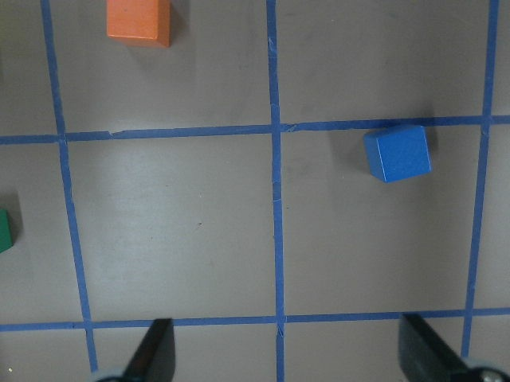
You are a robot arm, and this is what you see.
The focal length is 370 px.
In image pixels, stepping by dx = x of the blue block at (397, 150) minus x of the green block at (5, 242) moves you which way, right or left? right
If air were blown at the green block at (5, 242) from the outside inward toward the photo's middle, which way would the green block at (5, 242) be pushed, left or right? right
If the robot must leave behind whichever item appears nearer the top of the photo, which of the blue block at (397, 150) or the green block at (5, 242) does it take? the green block
